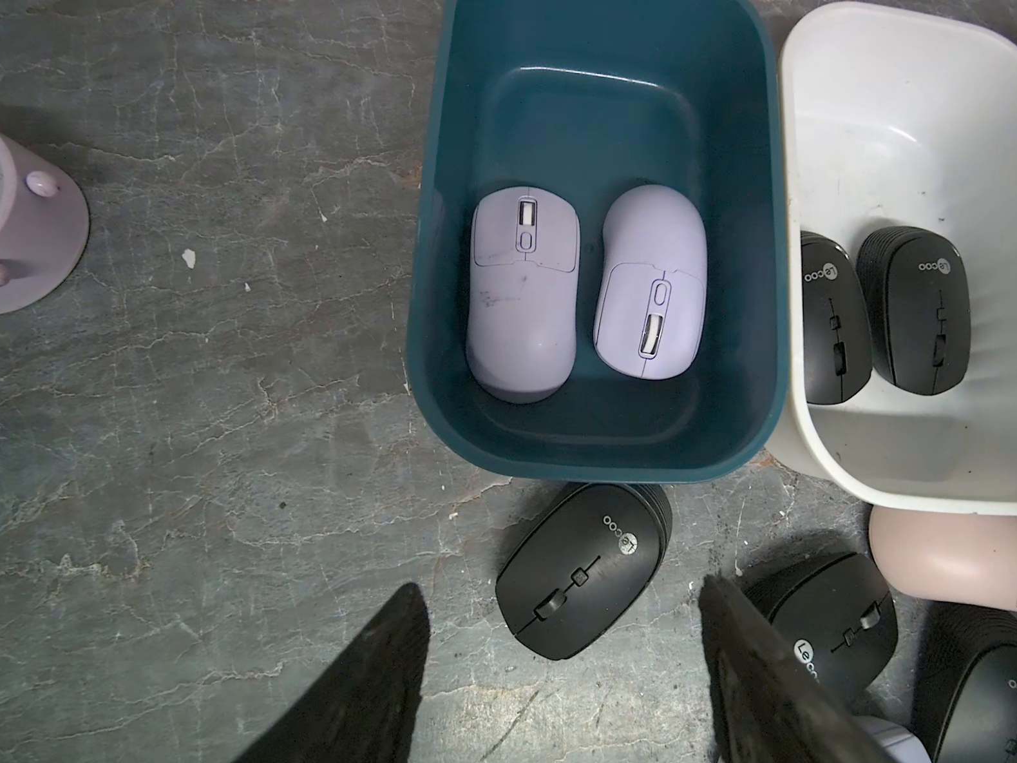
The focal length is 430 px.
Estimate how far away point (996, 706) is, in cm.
21.8
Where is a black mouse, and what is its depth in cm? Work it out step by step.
Position in the image: (581, 568)
Edges: (537, 525), (636, 598)
Span in the image = sqrt((636 - 537)^2 + (598 - 525)^2) = 123 px
Actual span ≈ 5.7 cm
Depth = focal length * actual span / span in the image = 430 * 5.7 / 123 = 19.9 cm
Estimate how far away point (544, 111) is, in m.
0.269
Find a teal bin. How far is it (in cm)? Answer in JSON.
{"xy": [594, 98], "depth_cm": 27.3}
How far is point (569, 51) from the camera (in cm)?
26.3
